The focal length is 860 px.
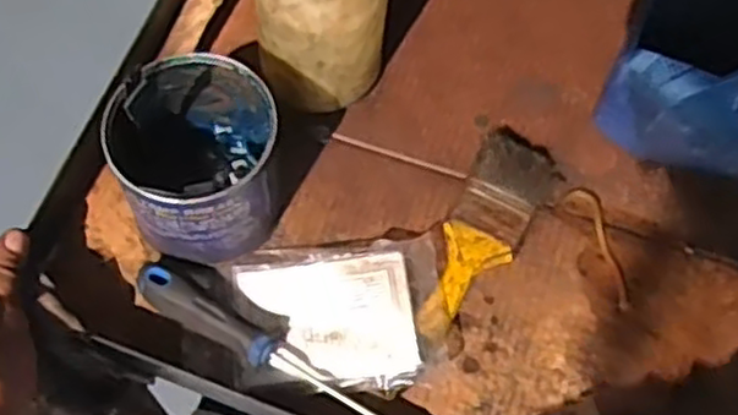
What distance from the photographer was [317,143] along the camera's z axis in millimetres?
605

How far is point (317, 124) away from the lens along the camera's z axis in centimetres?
60.6

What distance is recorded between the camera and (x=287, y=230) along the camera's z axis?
1.880 ft

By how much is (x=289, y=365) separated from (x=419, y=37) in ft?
0.881

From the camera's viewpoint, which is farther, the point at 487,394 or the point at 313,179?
the point at 313,179

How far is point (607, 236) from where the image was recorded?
58.3cm

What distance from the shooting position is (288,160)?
59.4 centimetres

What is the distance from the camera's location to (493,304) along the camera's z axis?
0.559 metres

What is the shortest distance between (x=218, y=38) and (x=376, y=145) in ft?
0.502

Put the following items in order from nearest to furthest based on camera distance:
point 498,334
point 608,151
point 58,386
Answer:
point 58,386 < point 498,334 < point 608,151

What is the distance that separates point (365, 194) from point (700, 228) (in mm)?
220

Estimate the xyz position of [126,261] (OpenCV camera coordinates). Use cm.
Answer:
(-16.0, 3.6, 55.3)

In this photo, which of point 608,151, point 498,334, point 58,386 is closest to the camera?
point 58,386

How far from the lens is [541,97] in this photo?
0.629 metres

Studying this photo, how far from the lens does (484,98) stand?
0.626m

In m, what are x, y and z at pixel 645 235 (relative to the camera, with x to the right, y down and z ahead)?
(0.177, 0.018, 0.587)

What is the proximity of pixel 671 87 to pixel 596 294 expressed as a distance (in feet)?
0.440

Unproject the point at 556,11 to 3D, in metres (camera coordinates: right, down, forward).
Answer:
(0.137, -0.145, 0.661)

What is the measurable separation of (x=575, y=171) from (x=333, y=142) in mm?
164

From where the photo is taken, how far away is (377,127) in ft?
2.000

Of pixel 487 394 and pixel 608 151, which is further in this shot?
pixel 608 151

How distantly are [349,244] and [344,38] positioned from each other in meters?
0.134

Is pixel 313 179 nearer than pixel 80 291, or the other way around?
pixel 80 291
